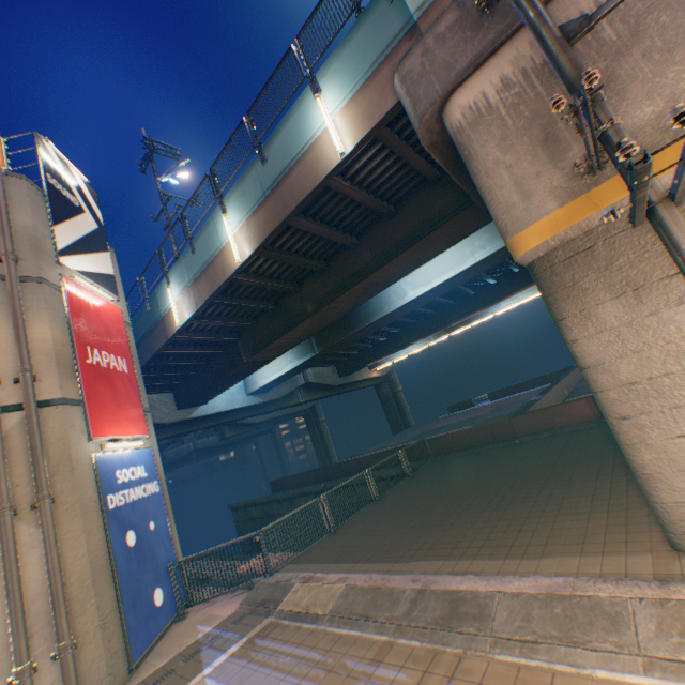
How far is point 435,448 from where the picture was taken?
16672 millimetres

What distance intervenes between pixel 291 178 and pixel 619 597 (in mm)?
10758

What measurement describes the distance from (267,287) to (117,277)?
5.12 meters

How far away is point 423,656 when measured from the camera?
181 inches

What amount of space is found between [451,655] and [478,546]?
8.19ft

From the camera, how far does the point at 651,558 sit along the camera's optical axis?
4.63 m

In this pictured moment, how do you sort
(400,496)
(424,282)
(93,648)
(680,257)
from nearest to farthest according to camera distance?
(680,257) → (93,648) → (400,496) → (424,282)

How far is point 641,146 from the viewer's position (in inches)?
177

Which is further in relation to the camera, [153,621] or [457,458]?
[457,458]

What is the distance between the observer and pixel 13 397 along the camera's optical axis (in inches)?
273

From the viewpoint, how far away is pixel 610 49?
4.64 metres

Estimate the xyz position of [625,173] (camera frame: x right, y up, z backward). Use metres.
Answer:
(2.73, 1.63, -3.30)

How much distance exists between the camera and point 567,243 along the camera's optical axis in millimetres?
5109

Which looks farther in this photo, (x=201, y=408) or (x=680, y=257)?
(x=201, y=408)

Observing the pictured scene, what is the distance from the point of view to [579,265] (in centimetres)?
503

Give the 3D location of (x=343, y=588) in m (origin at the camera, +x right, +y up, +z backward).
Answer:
(0.01, -4.93, -6.88)

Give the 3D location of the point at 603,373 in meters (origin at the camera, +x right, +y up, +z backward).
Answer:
(3.76, -0.44, -4.94)

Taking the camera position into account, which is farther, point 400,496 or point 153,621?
point 400,496

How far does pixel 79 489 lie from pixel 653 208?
10.2 metres

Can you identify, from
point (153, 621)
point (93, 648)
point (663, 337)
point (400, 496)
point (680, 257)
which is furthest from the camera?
point (400, 496)

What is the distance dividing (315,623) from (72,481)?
5.64 metres

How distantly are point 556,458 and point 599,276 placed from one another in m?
7.32

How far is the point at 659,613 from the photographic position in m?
3.74
